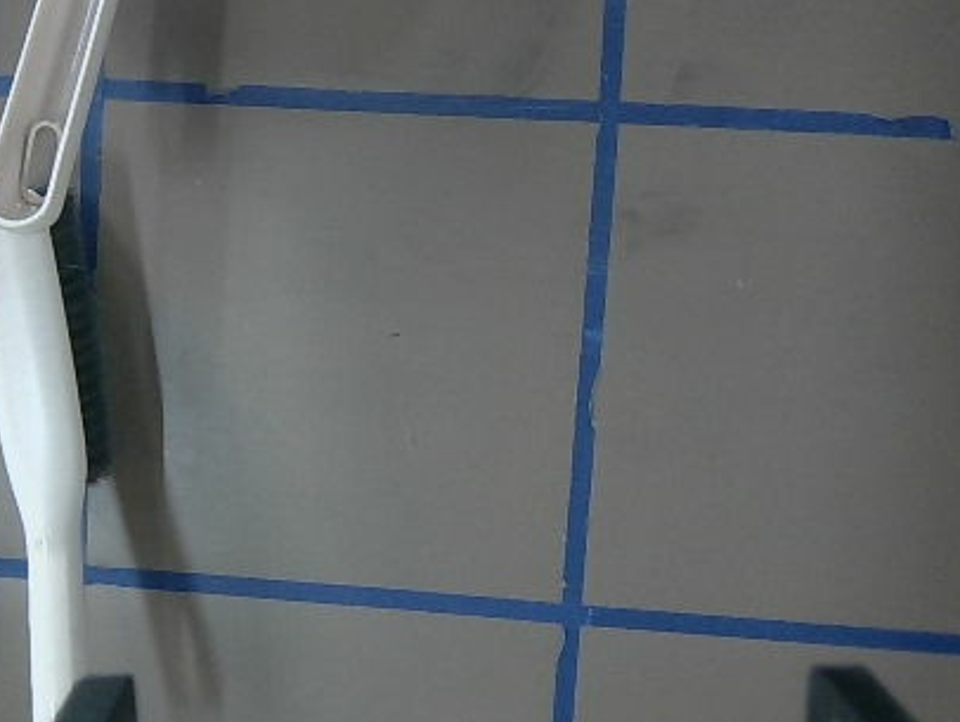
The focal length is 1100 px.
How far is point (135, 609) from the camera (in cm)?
54.7
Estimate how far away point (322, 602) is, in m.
0.539
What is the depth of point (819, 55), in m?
0.499
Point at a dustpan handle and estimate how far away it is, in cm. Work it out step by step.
Pixel: (36, 145)
Edge pixels: (15, 74), (91, 94)
Size in the image = sqrt((91 - 15)^2 + (94 - 74)^2) = 79 px
Actual size: about 3.2 cm
Distance = focal length * actual size / size in the image = 1100 * 3.2 / 79 = 44.6 cm
